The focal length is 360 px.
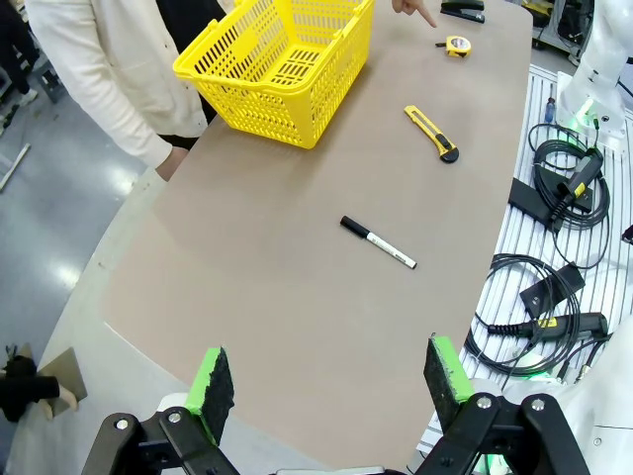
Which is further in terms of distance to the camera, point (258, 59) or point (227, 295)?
point (258, 59)

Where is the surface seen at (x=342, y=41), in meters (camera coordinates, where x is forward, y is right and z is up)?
(0.493, 0.043, 0.307)

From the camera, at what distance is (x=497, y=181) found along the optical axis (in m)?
0.556

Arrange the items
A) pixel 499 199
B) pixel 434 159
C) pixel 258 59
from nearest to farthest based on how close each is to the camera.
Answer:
pixel 499 199 < pixel 434 159 < pixel 258 59

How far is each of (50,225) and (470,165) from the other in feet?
7.827

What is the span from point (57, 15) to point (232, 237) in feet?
1.736

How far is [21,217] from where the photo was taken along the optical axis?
6.544 feet

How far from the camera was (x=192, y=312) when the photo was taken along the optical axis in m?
0.550

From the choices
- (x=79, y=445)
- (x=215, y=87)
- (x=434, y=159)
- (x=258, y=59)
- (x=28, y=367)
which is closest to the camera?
(x=215, y=87)

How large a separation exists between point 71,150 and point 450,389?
2.806 m

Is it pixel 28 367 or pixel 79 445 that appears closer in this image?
pixel 79 445

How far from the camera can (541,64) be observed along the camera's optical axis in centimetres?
177.2

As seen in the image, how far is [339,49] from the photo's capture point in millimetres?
514

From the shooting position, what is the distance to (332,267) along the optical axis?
21.42 inches

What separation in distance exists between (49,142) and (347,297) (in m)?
2.909

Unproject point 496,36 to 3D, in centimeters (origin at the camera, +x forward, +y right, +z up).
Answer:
(70.5, 44.8, 50.6)

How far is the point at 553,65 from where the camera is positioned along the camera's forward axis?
5.758ft

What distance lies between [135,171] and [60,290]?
832 millimetres

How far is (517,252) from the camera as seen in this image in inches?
25.61

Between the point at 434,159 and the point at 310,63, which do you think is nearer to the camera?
the point at 434,159

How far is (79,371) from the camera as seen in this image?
4.755 ft

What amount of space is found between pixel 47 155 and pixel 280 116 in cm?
265.4

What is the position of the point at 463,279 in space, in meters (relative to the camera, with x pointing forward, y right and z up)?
(0.503, 0.222, -0.058)
